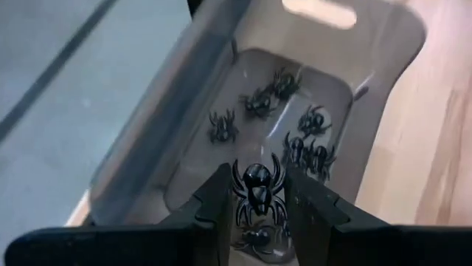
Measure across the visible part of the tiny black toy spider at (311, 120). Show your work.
Physical span: about 2.4 cm
Edges: (306, 111), (319, 134)
Span in the image = sqrt((319 - 306)^2 + (134 - 111)^2) = 26 px
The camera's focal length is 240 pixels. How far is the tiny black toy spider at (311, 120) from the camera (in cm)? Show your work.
Distance = focal length * physical span / span in the image = 240 * 2.4 / 26 = 22.2 cm
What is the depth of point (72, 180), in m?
1.06
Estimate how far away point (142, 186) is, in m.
0.20
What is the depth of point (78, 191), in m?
1.04
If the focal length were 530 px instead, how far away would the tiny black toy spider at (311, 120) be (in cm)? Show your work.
Distance = focal length * physical span / span in the image = 530 * 2.4 / 26 = 48.9 cm
